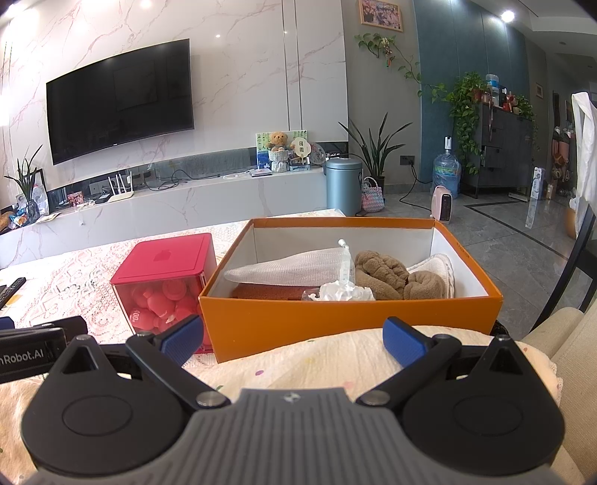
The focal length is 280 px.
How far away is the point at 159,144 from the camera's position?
5.737 ft

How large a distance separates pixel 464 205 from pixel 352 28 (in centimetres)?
177.6

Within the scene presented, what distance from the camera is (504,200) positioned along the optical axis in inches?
89.20

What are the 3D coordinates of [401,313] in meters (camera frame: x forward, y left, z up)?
(0.221, -0.089, -0.052)

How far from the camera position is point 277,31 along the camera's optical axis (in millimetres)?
1586

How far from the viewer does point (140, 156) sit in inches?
68.71

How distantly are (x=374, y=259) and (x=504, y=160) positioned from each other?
9.687ft

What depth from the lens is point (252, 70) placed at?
1.69 metres

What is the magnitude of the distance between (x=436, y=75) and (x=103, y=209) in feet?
9.73

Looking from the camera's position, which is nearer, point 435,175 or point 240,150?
point 240,150

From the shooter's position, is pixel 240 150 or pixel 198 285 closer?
pixel 198 285

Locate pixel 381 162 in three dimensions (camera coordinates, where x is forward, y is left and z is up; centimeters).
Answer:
(201.9, -66.2, 68.5)

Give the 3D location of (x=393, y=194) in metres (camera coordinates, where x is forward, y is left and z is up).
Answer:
(2.351, -0.868, 0.503)

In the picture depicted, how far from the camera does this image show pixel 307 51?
1705 mm

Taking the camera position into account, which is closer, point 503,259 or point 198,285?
point 198,285

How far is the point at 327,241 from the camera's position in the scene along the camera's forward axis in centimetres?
42.2

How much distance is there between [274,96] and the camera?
181.3cm

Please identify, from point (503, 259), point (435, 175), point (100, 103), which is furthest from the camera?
point (435, 175)

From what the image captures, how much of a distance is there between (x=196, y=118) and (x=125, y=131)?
0.52 meters

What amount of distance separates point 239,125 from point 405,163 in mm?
1468

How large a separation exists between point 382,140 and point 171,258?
7.384 ft

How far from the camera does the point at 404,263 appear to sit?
0.43 meters

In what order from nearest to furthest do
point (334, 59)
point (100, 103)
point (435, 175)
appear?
point (100, 103) → point (334, 59) → point (435, 175)
